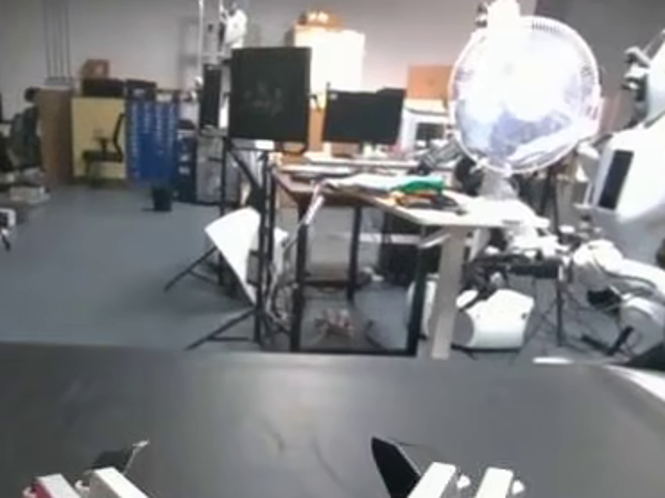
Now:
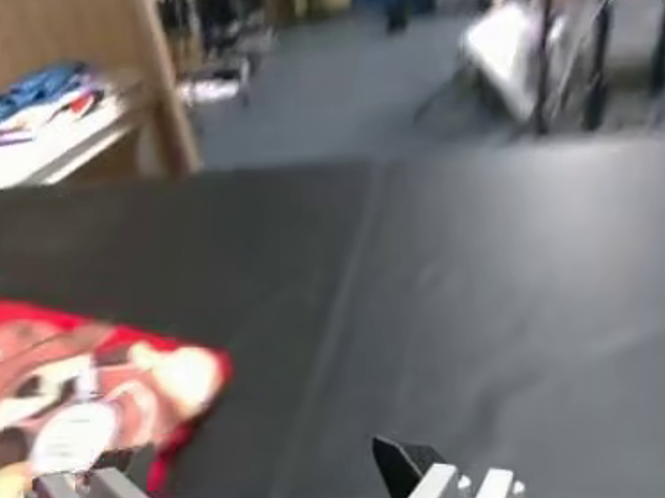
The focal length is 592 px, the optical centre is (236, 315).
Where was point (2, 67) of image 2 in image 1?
out of view
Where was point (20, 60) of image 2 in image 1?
out of view
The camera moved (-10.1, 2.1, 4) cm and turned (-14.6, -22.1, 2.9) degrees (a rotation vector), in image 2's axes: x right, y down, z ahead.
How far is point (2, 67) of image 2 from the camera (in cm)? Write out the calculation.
Match in image 1: out of view, so can't triangulate
Depth by eye ≈ 147.7 cm
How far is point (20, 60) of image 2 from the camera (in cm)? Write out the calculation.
Match in image 1: out of view, so can't triangulate
Depth by eye ≈ 146.5 cm
